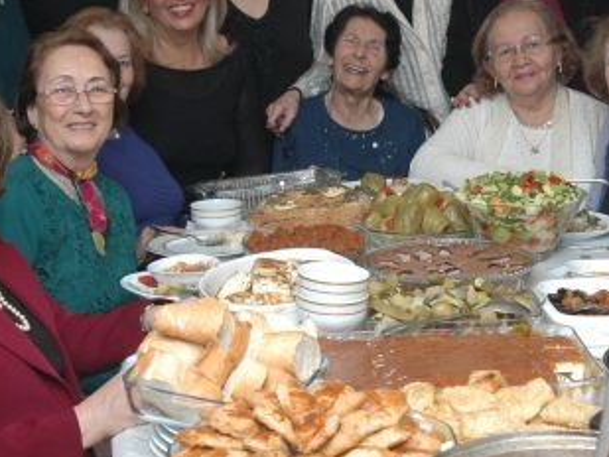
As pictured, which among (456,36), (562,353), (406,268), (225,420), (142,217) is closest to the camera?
(225,420)

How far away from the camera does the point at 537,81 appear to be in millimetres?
3985

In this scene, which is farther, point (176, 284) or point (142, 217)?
point (142, 217)

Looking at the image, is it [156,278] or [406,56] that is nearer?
[156,278]

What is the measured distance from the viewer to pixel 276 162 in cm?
443

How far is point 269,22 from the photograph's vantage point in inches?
182

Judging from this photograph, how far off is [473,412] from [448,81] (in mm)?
3130

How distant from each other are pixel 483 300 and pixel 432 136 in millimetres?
1918

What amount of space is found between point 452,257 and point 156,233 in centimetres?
113

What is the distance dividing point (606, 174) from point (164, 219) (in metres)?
1.29

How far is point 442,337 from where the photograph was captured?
2.10 m

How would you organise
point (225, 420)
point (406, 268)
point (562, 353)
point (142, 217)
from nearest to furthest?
point (225, 420) → point (562, 353) → point (406, 268) → point (142, 217)

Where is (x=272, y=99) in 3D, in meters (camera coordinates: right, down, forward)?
(-0.11, -0.46, 4.61)

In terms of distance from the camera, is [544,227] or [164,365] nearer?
[164,365]

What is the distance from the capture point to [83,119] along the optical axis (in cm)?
311

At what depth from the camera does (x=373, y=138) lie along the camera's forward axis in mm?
4365

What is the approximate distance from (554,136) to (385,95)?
30.4 inches

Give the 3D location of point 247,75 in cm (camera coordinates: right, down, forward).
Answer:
(-19, -51, 433)

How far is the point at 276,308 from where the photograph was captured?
2.34 m

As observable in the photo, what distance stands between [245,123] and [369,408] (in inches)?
110

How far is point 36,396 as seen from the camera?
2088 millimetres

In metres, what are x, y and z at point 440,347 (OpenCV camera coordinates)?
(0.22, 0.19, 2.06)

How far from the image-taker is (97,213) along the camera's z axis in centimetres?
311
